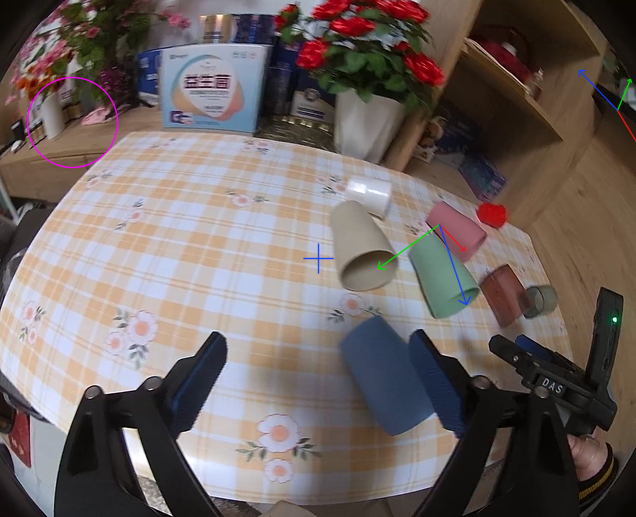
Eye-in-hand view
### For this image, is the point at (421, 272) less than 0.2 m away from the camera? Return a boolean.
False

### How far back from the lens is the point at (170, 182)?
0.336 m

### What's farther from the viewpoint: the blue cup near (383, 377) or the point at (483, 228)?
The point at (483, 228)

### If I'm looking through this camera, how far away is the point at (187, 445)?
0.151 m

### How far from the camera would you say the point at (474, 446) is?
0.041 m

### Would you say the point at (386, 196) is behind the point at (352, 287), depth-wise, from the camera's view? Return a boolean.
True

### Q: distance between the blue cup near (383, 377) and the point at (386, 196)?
0.260 m

